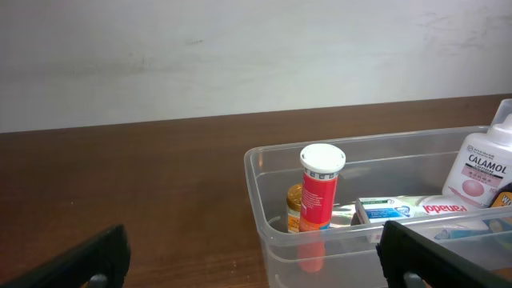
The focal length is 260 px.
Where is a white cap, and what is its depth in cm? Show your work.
Pixel: (322, 157)
Endpoints: (300, 158), (345, 158)
Size in pixels = 345 − 300 = 45 px
Physical size ≈ 3.4 cm
Depth = focal length × physical size ÷ size in pixels = 260 × 3.4 ÷ 45 = 19.6 cm
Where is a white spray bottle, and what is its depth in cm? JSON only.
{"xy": [481, 172], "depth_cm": 30.4}
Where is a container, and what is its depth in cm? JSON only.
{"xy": [398, 163], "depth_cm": 33.4}
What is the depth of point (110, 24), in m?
0.510
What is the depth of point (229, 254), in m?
0.295
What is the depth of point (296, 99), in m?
0.645
